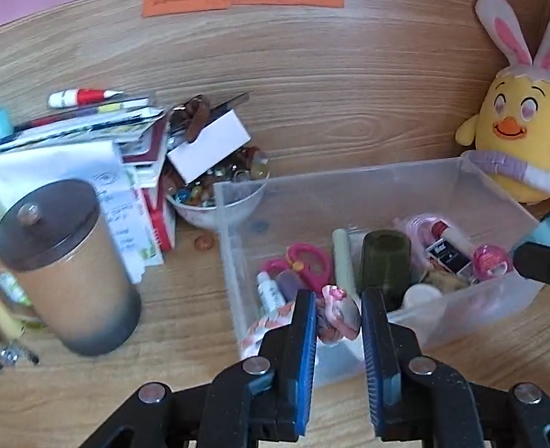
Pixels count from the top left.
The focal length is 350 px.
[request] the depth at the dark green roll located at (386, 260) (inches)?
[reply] About 9.9 in from the camera.
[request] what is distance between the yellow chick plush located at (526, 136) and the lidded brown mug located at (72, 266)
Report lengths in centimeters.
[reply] I get 44.4 cm.
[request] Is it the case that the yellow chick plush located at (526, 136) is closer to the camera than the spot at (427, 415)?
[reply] No
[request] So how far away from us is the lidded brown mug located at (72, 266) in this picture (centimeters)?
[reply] I'd estimate 19.1 cm.
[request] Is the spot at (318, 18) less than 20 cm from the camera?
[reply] No
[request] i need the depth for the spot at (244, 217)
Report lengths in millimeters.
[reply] 313 mm, roughly.
